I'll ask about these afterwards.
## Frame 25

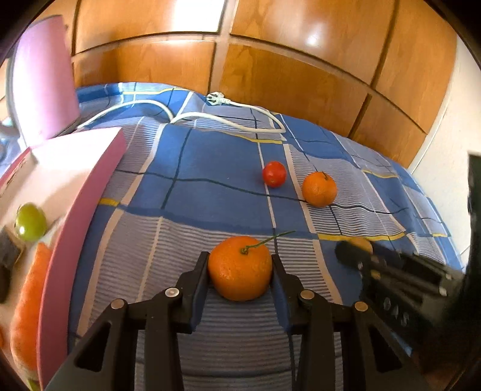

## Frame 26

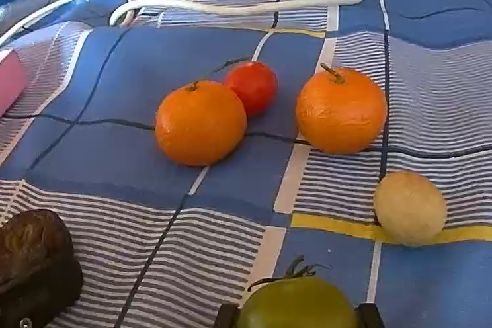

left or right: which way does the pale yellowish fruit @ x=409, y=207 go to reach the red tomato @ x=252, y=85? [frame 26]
left

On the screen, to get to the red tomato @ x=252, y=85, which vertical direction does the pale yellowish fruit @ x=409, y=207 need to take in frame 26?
up

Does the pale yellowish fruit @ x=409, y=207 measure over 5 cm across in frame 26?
no

